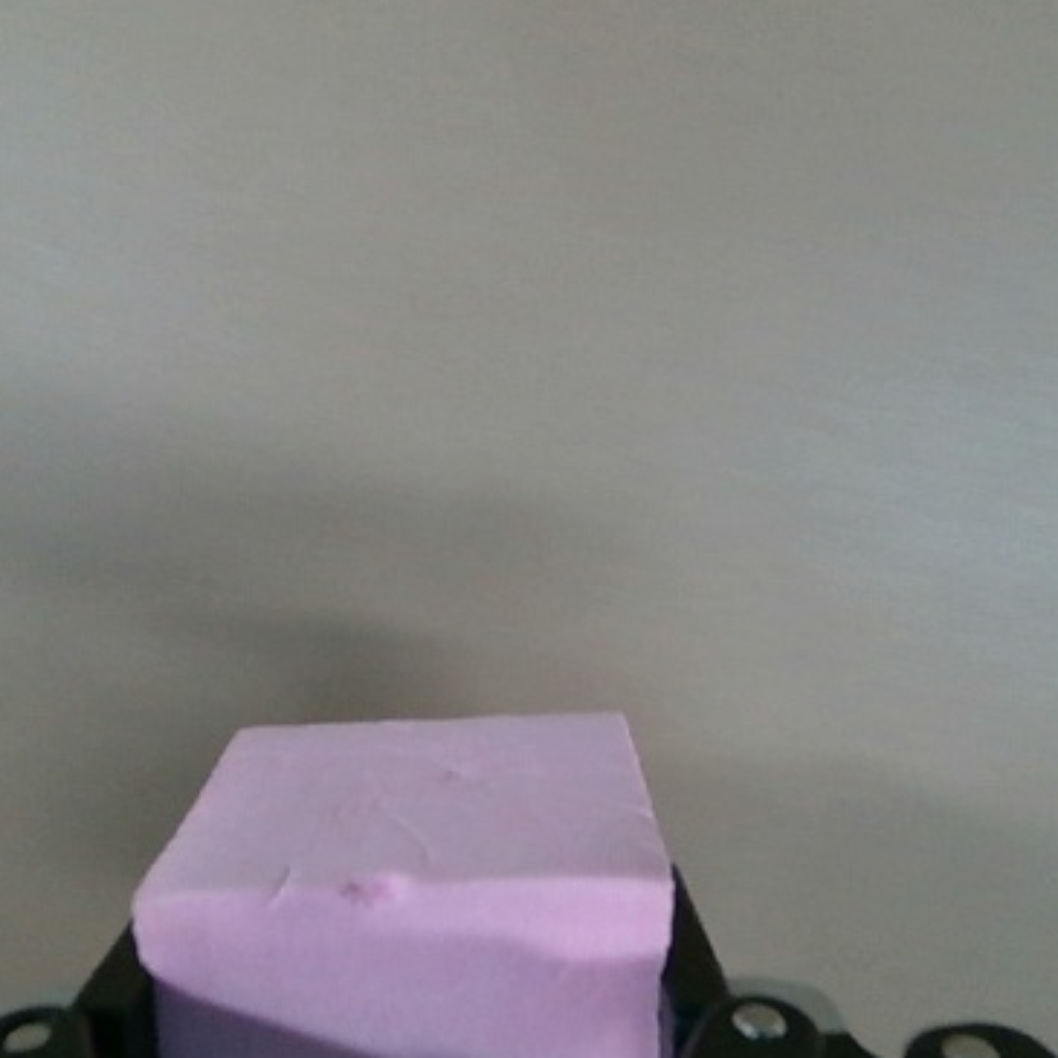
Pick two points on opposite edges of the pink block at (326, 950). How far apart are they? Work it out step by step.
Real span ≈ 5.6 cm
Opposite edges: (140, 950), (665, 950)
Span in pixels = 665 - 140 = 525 px
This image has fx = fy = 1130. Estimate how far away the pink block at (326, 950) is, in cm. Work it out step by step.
Depth = focal length × real span / span in pixels = 1130 × 5.6 / 525 = 12.1 cm
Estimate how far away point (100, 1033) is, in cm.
11.7
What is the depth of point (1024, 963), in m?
0.27
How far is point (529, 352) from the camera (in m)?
0.28
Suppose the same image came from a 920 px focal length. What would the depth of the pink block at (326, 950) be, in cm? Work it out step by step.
Depth = focal length × real span / span in pixels = 920 × 5.6 / 525 = 9.8 cm
